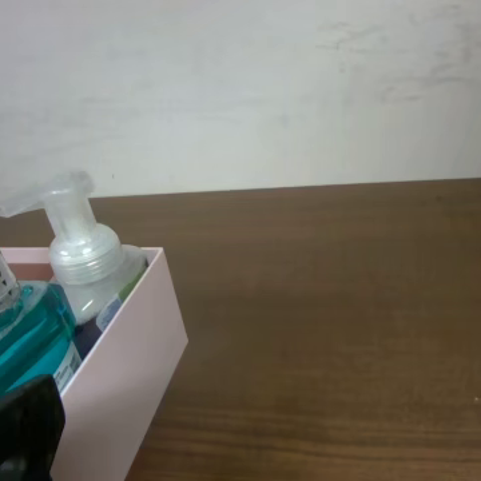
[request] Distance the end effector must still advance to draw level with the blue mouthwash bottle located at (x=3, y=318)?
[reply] 8.1 cm
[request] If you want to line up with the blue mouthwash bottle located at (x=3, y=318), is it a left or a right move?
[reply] left
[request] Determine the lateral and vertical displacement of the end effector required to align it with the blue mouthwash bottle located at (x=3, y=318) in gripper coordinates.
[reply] 11.4 cm to the left / 3.7 cm down
